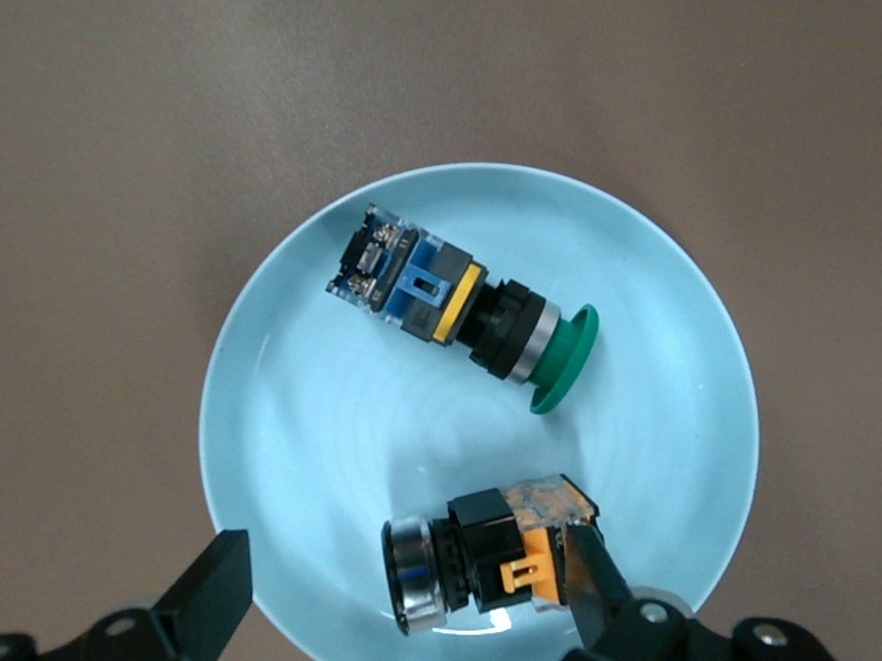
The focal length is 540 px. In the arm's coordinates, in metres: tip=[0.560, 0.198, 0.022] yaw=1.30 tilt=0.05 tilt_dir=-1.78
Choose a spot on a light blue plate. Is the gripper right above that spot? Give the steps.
Light blue plate: at (305, 415)
Where the gripper would land: (411, 538)
Error right in the picture: about -0.041 m
Error up in the picture: about 0.031 m
Picture right, in the arm's axes = (cos(yaw), sin(yaw)) = (cos(1.30), sin(1.30)) = (0.267, 0.964)
Picture up, in the arm's axes = (-sin(yaw), cos(yaw)) = (-0.964, 0.267)
Move = error right * picture right + error up * picture up = -0.041 * (0.267, 0.964) + 0.031 * (-0.964, 0.267) = (-0.041, -0.031) m
Target = tip + move = (0.560, 0.198) + (-0.041, -0.031) = (0.519, 0.167) m
Length of the move = sqrt((-0.041)^2 + (-0.031)^2) = 0.051 m
Lined up (within 0.02 m)? 0.051 >= 0.02, so no
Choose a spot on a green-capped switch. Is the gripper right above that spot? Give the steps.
Green-capped switch: at (462, 310)
Where the gripper would land: (411, 538)
Error right in the picture: about 0.017 m
Error up in the picture: about 0.070 m
Picture right, in the arm's axes = (cos(yaw), sin(yaw)) = (cos(1.30), sin(1.30)) = (0.267, 0.964)
Picture up, in the arm's axes = (-sin(yaw), cos(yaw)) = (-0.964, 0.267)
Move = error right * picture right + error up * picture up = 0.017 * (0.267, 0.964) + 0.070 * (-0.964, 0.267) = (-0.063, 0.035) m
Target = tip + move = (0.560, 0.198) + (-0.063, 0.035) = (0.497, 0.233) m
Length of the move = sqrt((-0.063)^2 + 0.035^2) = 0.072 m
Lined up (within 0.02 m)? 0.072 >= 0.02, so no
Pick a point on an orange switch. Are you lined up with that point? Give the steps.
Orange switch: at (483, 555)
Where the gripper would land: (411, 538)
Error right in the picture: about 0.023 m
Error up in the picture: about -0.003 m
Picture right, in the arm's axes = (cos(yaw), sin(yaw)) = (cos(1.30), sin(1.30)) = (0.267, 0.964)
Picture up, in the arm's axes = (-sin(yaw), cos(yaw)) = (-0.964, 0.267)
Move = error right * picture right + error up * picture up = 0.023 * (0.267, 0.964) + (-0.003) * (-0.964, 0.267) = (0.009, 0.021) m
Target = tip + move = (0.560, 0.198) + (0.009, 0.021) = (0.569, 0.219) m
Length of the move = sqrt(0.009^2 + 0.021^2) = 0.023 m
Lined up (within 0.02 m)? 0.023 >= 0.02, so no
